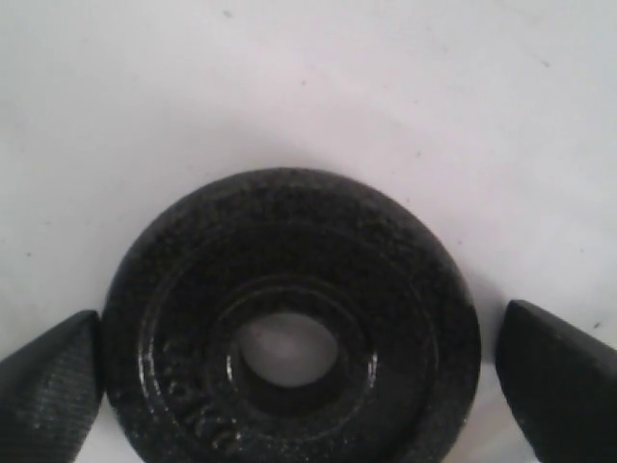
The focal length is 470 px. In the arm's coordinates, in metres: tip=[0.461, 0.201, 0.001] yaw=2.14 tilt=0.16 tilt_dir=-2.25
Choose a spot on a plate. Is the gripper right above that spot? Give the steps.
Plate: pixel (386, 289)
Going straight down, the gripper lands at: (304, 337)
Offset right in the image ≈ 0.018 m
Offset up in the image ≈ 0.017 m
Image right, in the arm's axes = (cos(yaw), sin(yaw)) = (cos(2.14), sin(2.14)) = (-0.539, 0.842)
Image up, in the arm's axes = (-sin(yaw), cos(yaw)) = (-0.842, -0.539)
Move = offset right × image right + offset up × image up = 0.018 × (-0.539, 0.842) + 0.017 × (-0.842, -0.539) = (-0.024, 0.006) m
Target = tip + move = (0.461, 0.201) + (-0.024, 0.006) = (0.437, 0.207) m
Distance to move = √((-0.024)² + 0.006²) = 0.025 m
Lined up (within 0.02 m)? 0.025 ≥ 0.02, so no
